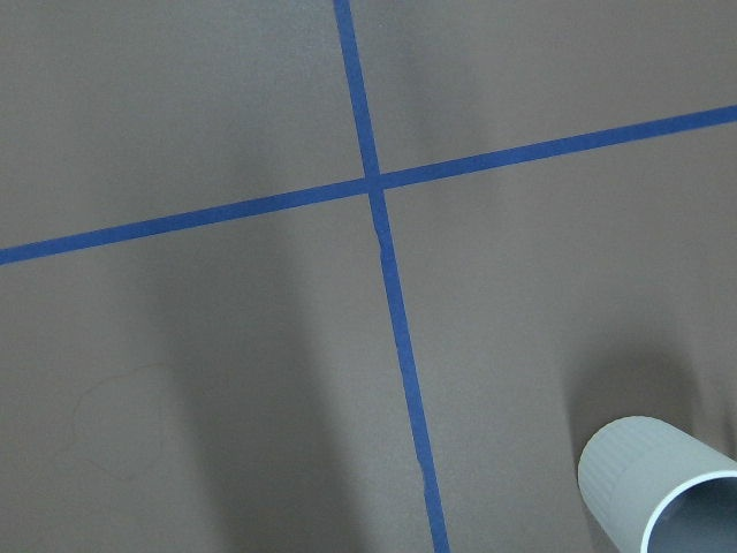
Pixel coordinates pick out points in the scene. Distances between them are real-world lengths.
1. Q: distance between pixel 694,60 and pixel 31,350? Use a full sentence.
The vector from pixel 694,60 to pixel 31,350 has a length of 47.2 centimeters.
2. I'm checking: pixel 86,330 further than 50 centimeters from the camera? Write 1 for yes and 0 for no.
0
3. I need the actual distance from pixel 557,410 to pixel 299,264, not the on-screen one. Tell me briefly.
The distance separating pixel 557,410 and pixel 299,264 is roughly 19.5 centimeters.
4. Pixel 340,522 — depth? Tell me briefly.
The distance between the lens and pixel 340,522 is 35.7 centimeters.
